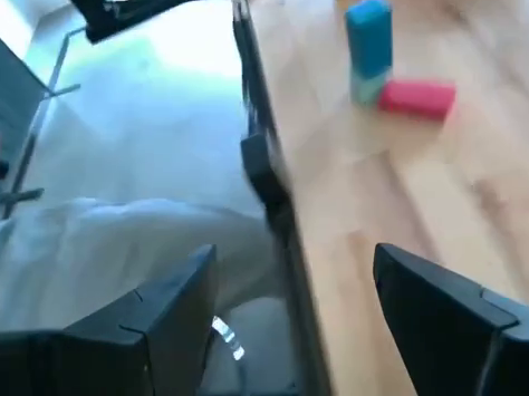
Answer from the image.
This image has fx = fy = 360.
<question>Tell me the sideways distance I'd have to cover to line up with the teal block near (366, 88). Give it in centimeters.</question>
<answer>My estimate is 8.3 cm right.</answer>
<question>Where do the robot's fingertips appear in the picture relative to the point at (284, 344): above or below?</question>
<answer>In the picture, the robot's fingertips are above the point at (284, 344).</answer>
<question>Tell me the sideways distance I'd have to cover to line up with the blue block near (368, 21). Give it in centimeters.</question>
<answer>My estimate is 7.1 cm right.</answer>
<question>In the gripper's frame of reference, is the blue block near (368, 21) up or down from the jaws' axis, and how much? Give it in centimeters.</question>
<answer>Move the gripper 8.5 cm up.</answer>
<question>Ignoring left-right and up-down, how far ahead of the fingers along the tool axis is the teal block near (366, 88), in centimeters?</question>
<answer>Looks like 26.1 cm.</answer>
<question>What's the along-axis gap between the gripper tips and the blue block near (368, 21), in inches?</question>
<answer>About 8.8 in along the axis.</answer>
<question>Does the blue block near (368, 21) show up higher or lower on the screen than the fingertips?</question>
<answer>The blue block near (368, 21) is higher in the image.</answer>
